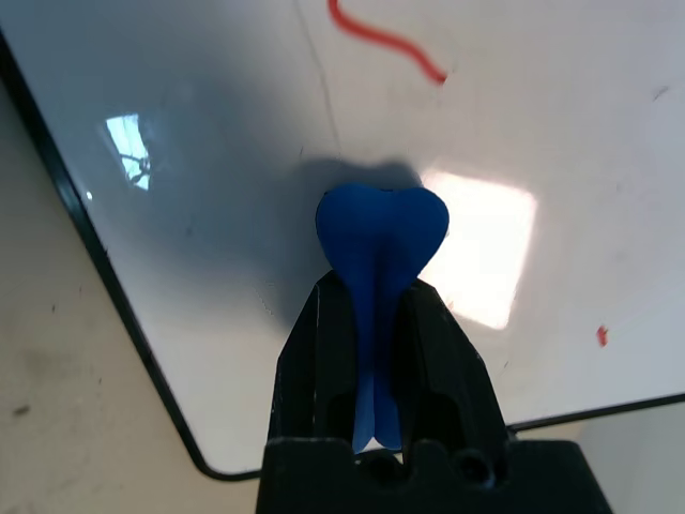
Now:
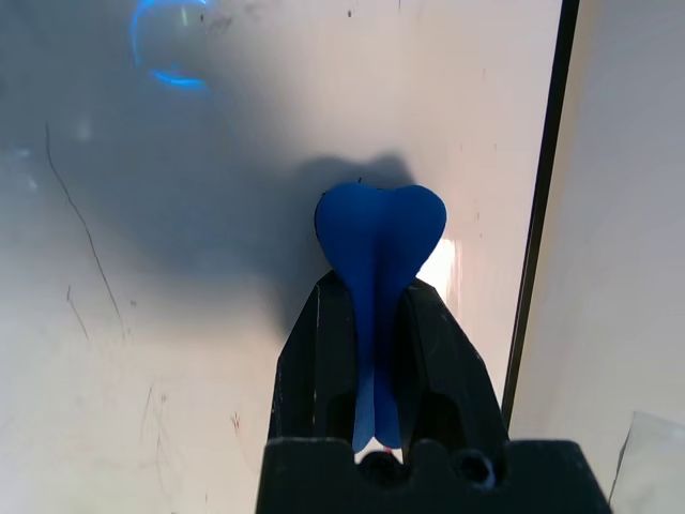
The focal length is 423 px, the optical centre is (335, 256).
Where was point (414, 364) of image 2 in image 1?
on the gripper
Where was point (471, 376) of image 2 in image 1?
on the gripper
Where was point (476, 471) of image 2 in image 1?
on the gripper
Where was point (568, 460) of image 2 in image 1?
on the gripper
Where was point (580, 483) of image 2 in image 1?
on the gripper
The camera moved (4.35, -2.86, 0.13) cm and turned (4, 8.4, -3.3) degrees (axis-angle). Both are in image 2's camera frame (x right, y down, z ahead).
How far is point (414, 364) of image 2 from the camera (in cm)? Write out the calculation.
In image 1: it moves with the camera, so can't triangulate
Depth by eye ~ 8.6 cm
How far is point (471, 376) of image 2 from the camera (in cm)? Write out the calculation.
In image 1: it moves with the camera, so can't triangulate
Depth by eye ~ 8.1 cm
